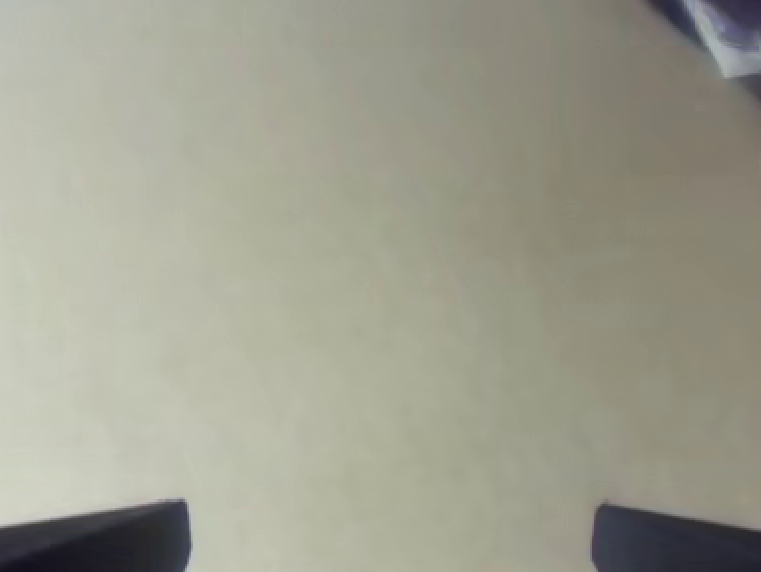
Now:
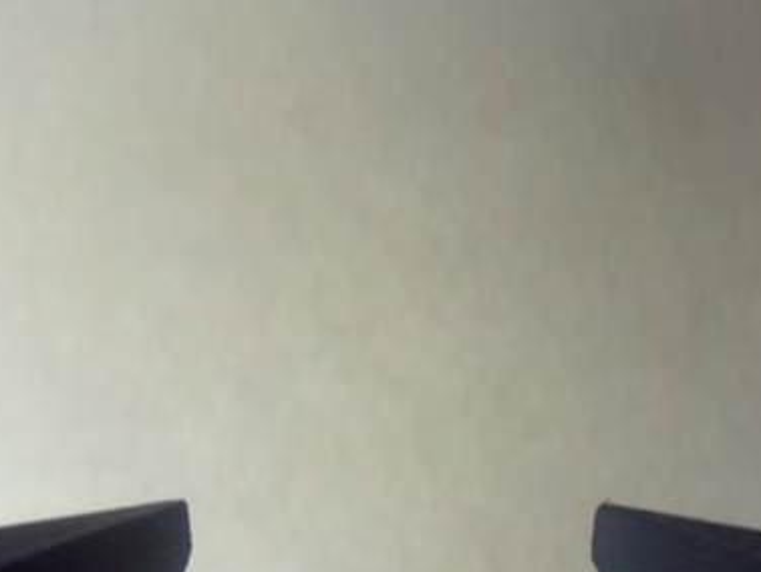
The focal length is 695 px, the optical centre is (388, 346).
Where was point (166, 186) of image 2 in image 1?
[54, 452]
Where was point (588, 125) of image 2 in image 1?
[470, 314]
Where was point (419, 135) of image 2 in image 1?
[293, 363]
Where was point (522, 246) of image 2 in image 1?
[403, 463]
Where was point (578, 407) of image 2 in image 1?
out of view
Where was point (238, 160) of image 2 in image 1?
[119, 417]
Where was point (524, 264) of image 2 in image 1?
[406, 481]
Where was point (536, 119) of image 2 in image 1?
[414, 320]
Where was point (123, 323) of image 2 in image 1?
out of view
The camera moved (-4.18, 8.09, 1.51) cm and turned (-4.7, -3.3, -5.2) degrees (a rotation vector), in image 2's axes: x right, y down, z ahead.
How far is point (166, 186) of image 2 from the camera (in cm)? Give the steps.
Same point in image 1: (54, 452)
Lens distortion: too large to triangulate
Estimated depth ≈ 28.7 cm
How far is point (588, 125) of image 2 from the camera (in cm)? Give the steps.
Same point in image 1: (470, 314)
Lens distortion: too large to triangulate
Estimated depth ≈ 36.9 cm
